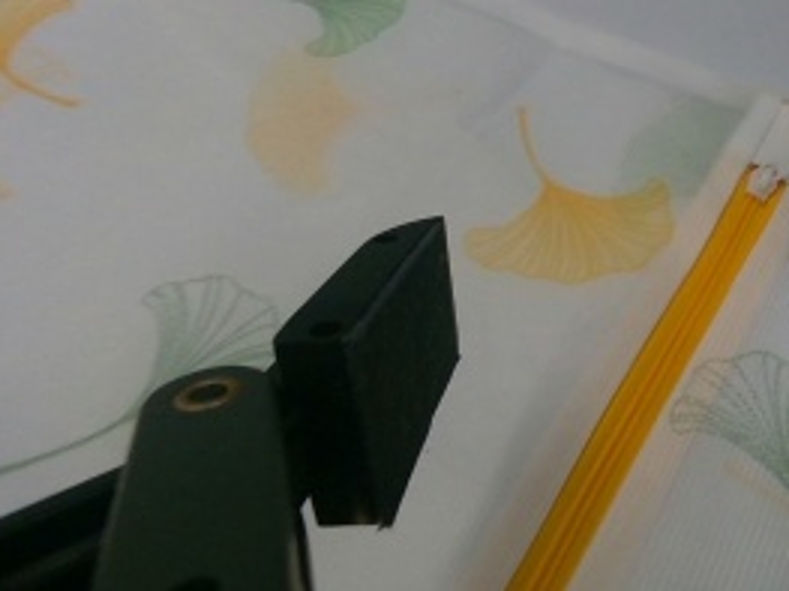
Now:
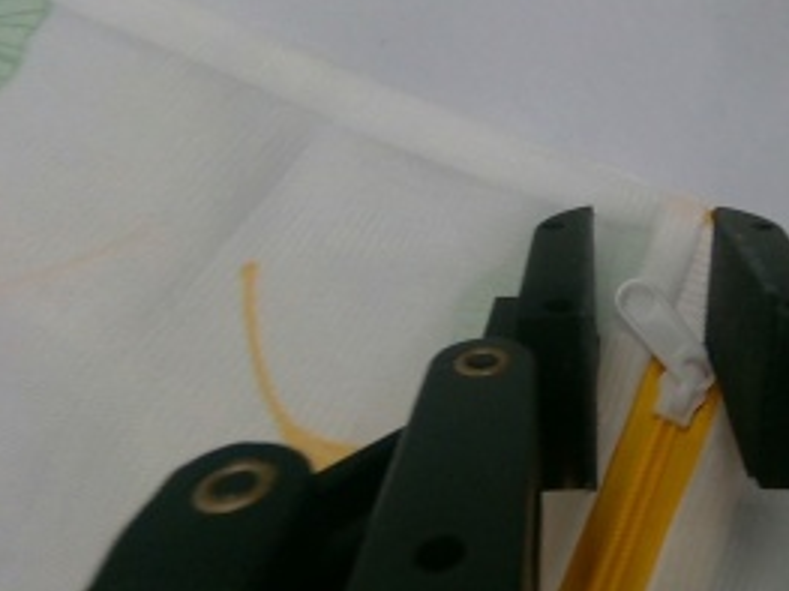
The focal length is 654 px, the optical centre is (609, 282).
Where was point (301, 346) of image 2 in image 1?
[551, 148]
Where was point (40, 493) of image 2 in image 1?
[420, 197]
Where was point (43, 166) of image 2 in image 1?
[412, 58]
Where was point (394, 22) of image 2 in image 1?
[600, 4]
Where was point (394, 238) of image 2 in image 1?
[602, 105]
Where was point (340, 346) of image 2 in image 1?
[573, 150]
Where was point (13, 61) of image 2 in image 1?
[395, 10]
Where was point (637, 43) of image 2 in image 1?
[745, 23]
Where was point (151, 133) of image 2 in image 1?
[467, 47]
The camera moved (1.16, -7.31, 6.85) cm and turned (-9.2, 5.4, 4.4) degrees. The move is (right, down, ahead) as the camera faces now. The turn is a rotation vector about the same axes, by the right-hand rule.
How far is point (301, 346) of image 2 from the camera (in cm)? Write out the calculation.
Match in image 1: (551, 148)
Lens distortion: small
With the camera's turn undone = (551, 148) rotated by (9.2, -5.4, -4.4) degrees = (469, 39)
Shift in y = 39 - 346 = -307 px
Pixels from centre = 39 - 282 = -243 px
Depth = (focal length · move down - pixels from centre · move ahead) / shift = (654 · (-7.31) - (-243) · 6.85) / (-307) = (-4780.74 - (-1664.55)) / (-307) = -3116.19 / (-307) = 10.2 cm
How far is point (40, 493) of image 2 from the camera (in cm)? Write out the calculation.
Match in image 1: (420, 197)
Lens distortion: small
With the camera's turn undone = (420, 197) rotated by (9.2, -5.4, -4.4) degrees = (333, 101)
Shift in y = 101 - 493 = -392 px
Pixels from centre = 101 - 282 = -181 px
Depth = (focal length · move down - pixels from centre · move ahead) / shift = (654 · (-7.31) - (-181) · 6.85) / (-392) = (-4780.74 - (-1239.85)) / (-392) = -3540.89 / (-392) = 9.0 cm
